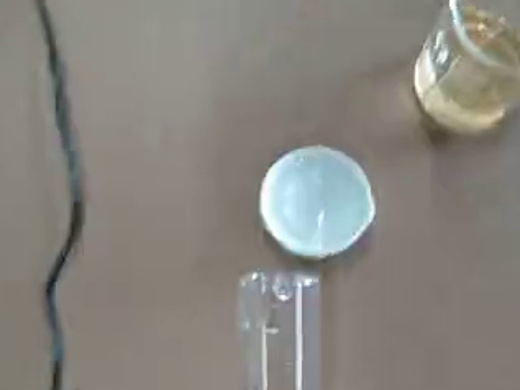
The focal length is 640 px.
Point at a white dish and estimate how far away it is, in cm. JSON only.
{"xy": [315, 204], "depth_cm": 38.7}
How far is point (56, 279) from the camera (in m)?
0.381
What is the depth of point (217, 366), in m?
0.385
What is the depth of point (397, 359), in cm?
39.9
